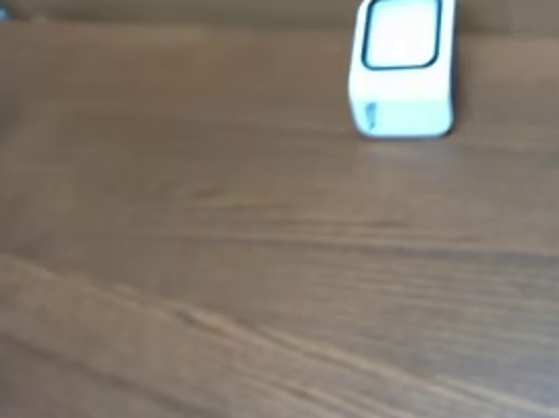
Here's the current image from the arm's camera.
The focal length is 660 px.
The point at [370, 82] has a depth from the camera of 0.580 meters.
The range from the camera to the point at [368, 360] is 0.480 meters.
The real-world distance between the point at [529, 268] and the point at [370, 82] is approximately 0.211 meters.
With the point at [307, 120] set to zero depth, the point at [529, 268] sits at -0.183 meters.
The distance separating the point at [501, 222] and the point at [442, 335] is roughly 0.109 meters.
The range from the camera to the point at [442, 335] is 0.473 meters.
